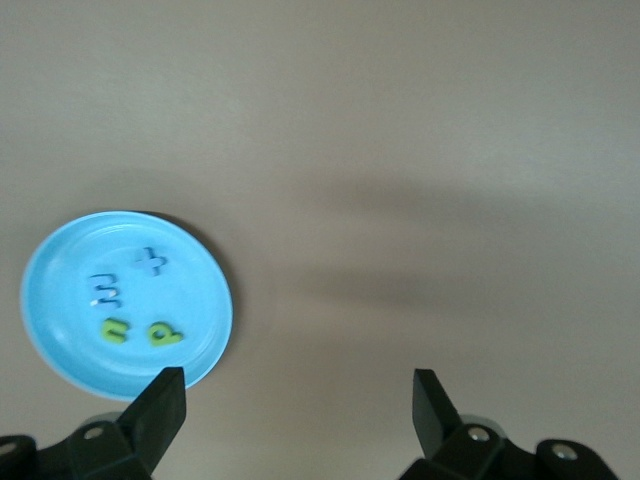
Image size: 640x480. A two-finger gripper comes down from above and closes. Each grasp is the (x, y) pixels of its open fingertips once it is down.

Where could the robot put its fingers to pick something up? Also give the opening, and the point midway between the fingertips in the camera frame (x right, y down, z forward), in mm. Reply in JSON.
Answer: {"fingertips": [[147, 306], [169, 377]], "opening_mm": 85, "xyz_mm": [-176, 106, 412]}

